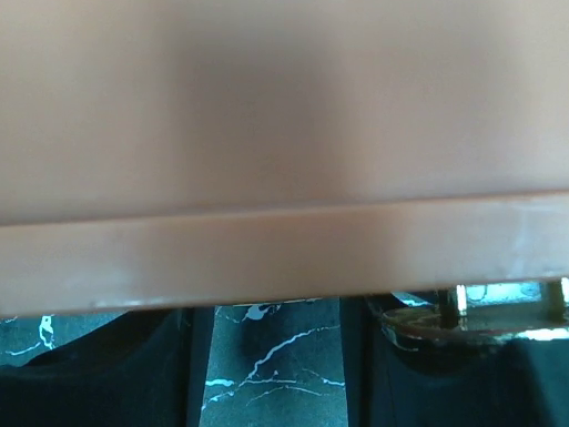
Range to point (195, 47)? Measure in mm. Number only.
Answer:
81
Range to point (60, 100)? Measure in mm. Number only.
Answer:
80
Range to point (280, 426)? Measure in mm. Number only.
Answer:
186
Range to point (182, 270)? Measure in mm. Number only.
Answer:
70
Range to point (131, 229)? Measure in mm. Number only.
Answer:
71
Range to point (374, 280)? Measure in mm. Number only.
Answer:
69
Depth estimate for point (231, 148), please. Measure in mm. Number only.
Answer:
79
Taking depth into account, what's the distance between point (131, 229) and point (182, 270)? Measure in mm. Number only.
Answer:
10
